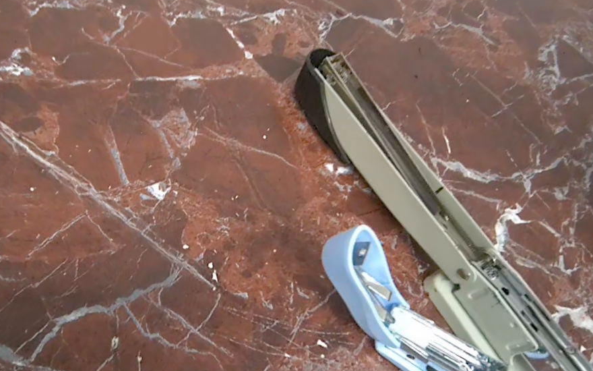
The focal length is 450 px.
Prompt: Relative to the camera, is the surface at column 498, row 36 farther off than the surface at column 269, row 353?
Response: yes

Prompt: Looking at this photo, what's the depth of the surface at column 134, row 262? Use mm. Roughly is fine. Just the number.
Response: 209

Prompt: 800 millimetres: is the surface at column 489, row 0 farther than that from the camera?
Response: no

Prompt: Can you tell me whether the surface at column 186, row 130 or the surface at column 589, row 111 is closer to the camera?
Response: surface at column 186, row 130

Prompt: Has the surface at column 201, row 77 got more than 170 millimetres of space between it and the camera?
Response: yes

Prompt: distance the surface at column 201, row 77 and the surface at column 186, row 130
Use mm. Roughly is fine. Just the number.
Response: 42

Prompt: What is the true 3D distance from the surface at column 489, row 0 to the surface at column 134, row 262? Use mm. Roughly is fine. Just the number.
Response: 384

